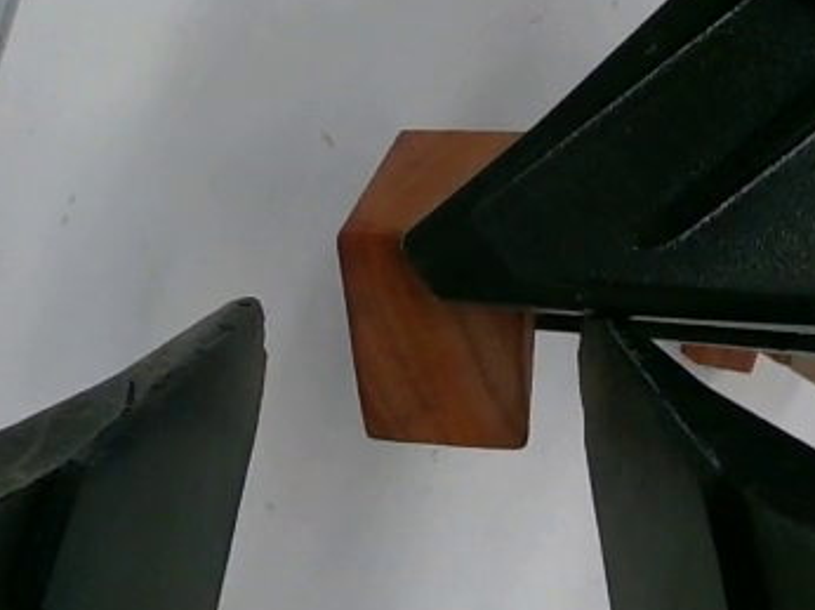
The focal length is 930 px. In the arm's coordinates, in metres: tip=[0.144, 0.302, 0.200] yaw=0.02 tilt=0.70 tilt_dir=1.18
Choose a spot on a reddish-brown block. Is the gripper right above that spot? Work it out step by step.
Reddish-brown block: at (441, 366)
Spot straight below the gripper: (416, 318)
Gap right in the picture ≈ 0.005 m
Gap up in the picture ≈ -0.009 m
Picture right, in the arm's axes = (cos(yaw), sin(yaw)) = (cos(0.02), sin(0.02)) = (1.000, 0.020)
Picture up, in the arm's axes = (-sin(yaw), cos(yaw)) = (-0.020, 1.000)
Move = gap right × picture right + gap up × picture up = 0.005 × (1.000, 0.020) + (-0.009) × (-0.020, 1.000) = (0.005, -0.009) m
New position = tip + move = (0.144, 0.302) + (0.005, -0.009) = (0.149, 0.293) m
Length of the move = √(0.005² + (-0.009)²) = 0.010 m
Lined up (within 0.02 m)? 0.010 < 0.02, so yes
